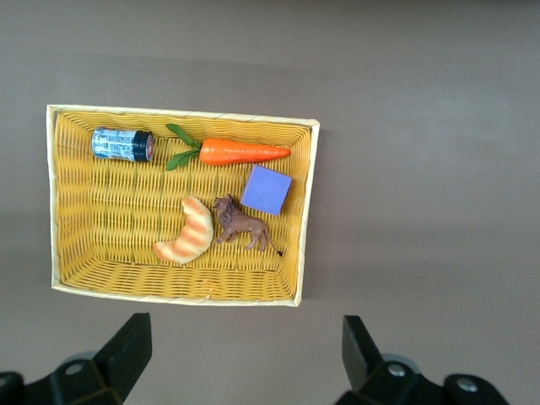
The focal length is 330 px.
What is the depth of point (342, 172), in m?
0.557
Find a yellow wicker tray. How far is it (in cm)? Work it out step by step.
Position in the image: (56, 203)
Edges: (50, 200), (307, 215)
Size in the image = sqrt((307 - 50)^2 + (215 - 200)^2) = 257 px
Actual size: about 38.4 cm
Distance = focal length * actual size / size in the image = 330 * 38.4 / 257 = 49.3 cm
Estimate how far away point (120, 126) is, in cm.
49.7
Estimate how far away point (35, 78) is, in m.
0.514
